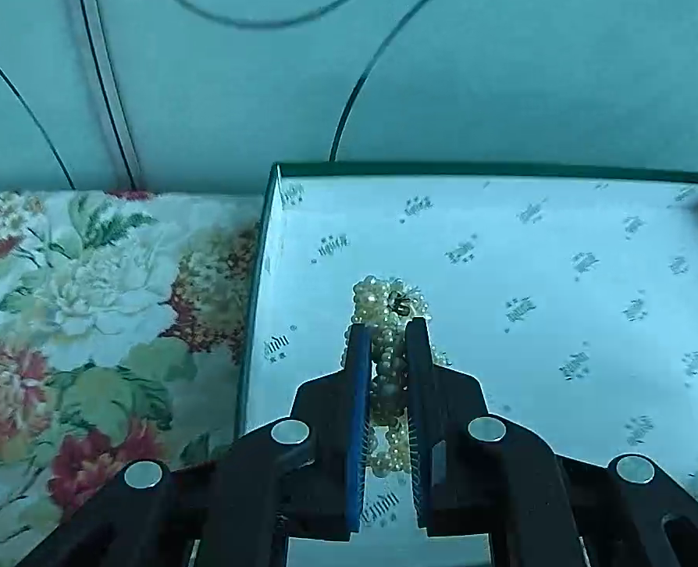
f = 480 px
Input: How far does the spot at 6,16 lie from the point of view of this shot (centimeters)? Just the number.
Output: 23
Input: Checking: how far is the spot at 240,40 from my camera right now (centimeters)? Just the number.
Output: 26
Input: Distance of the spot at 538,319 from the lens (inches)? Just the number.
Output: 9
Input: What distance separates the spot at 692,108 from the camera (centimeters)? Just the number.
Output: 27
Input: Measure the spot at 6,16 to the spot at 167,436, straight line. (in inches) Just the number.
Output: 12
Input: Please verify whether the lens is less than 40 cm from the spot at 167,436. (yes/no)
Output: yes
